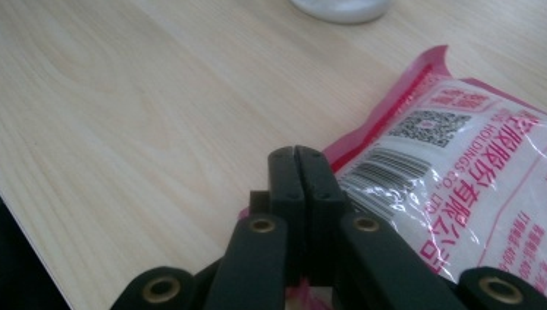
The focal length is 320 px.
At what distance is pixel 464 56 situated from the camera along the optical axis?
0.20m

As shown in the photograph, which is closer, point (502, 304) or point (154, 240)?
point (502, 304)

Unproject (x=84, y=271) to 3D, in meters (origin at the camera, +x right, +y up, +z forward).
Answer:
(-0.070, -0.043, 0.114)

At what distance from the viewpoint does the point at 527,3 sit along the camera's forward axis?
24.4 centimetres

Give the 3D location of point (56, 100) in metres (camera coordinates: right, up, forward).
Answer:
(-0.106, 0.027, 0.150)

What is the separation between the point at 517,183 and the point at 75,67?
19.7 cm

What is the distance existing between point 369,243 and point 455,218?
42 mm

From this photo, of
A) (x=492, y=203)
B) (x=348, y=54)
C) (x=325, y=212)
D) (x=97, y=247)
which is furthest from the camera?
(x=348, y=54)

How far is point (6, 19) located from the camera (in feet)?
0.57

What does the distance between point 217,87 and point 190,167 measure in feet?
0.16

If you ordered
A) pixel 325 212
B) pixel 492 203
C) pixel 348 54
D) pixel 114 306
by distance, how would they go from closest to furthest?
1. pixel 114 306
2. pixel 325 212
3. pixel 492 203
4. pixel 348 54

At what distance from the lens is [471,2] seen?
236 millimetres

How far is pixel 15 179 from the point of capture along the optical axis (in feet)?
0.42

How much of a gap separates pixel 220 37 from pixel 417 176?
0.14 meters

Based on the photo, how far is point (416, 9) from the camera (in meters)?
0.22

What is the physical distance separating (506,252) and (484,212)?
1.2 cm

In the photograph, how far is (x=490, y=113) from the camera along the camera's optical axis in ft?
0.38

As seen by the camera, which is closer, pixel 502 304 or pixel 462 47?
pixel 502 304

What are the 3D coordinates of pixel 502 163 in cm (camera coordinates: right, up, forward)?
(7.3, -0.3, 10.3)

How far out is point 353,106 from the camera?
17.0 cm

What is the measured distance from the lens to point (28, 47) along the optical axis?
0.17 metres

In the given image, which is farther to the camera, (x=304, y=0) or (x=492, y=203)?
(x=304, y=0)
